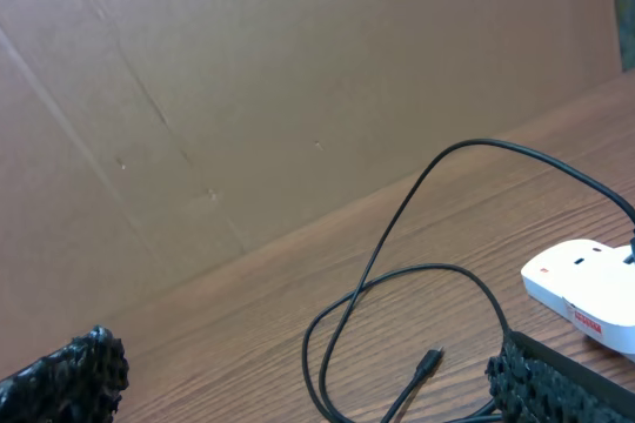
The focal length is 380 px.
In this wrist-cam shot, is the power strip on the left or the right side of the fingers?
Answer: It's right for the power strip.
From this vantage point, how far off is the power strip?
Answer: Maybe 21.9cm.
